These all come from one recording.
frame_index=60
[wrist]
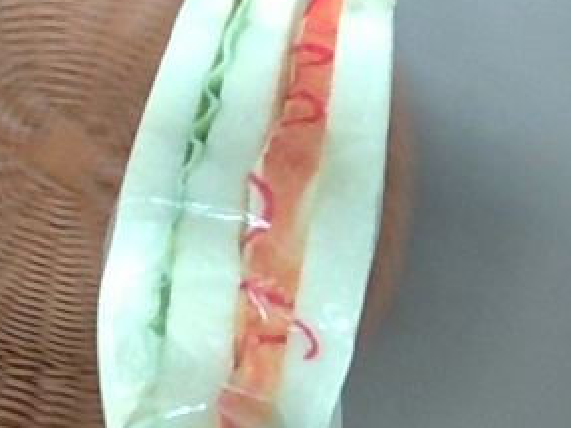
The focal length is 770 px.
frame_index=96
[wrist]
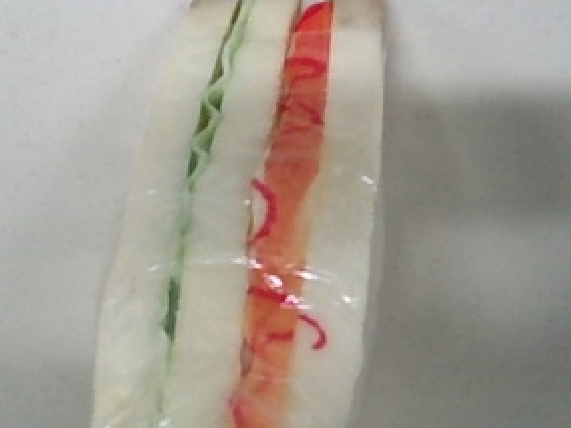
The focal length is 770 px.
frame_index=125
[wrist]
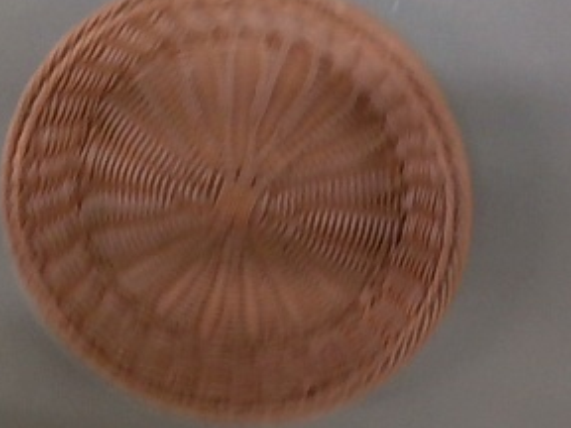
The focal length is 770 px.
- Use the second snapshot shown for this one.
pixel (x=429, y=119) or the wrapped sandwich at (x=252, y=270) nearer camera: The wrapped sandwich at (x=252, y=270).
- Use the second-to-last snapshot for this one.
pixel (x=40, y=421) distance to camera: 23 centimeters.
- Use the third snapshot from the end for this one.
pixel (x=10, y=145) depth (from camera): 35 centimeters.
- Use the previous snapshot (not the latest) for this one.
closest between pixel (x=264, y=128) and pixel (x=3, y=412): Pixel (x=264, y=128).
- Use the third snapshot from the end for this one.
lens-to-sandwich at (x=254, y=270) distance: 13 centimeters.
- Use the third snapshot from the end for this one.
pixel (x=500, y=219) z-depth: 35 centimeters.
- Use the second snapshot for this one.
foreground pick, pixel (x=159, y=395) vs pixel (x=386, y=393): Pixel (x=159, y=395).
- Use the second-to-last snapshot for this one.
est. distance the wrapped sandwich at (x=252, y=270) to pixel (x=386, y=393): 9 centimeters.
